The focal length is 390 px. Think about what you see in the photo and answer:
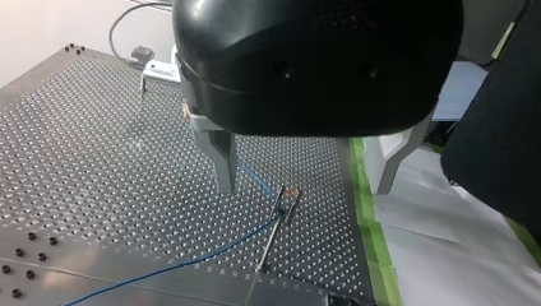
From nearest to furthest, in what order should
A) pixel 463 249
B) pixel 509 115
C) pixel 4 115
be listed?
1. pixel 4 115
2. pixel 463 249
3. pixel 509 115

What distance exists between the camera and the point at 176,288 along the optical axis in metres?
0.552

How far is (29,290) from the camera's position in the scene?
0.493 m

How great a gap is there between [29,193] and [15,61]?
32.51 inches

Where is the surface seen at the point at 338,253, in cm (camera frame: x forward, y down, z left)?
(69.9, 15.9, -11.5)

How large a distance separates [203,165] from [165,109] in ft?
0.750

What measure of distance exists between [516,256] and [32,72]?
117.2 centimetres

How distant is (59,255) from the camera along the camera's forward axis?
1.784 feet

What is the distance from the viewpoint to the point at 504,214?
0.991m

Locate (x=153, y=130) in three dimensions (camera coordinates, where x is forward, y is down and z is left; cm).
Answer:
(85.3, -7.6, 26.6)

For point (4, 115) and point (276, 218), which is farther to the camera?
point (4, 115)

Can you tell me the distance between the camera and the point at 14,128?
73.3cm

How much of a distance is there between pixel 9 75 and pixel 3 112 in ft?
1.955

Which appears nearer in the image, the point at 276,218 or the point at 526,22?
the point at 276,218

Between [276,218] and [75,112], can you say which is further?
[75,112]

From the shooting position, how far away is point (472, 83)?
4.276 ft

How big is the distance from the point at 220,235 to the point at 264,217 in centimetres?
10.1

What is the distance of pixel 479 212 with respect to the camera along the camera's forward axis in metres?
0.975

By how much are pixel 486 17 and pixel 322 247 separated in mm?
1095

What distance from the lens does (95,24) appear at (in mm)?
1223

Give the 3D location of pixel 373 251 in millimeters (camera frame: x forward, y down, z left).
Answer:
(729, 163, -184)

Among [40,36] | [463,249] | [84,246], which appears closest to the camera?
[84,246]

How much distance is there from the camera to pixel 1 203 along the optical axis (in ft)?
1.928
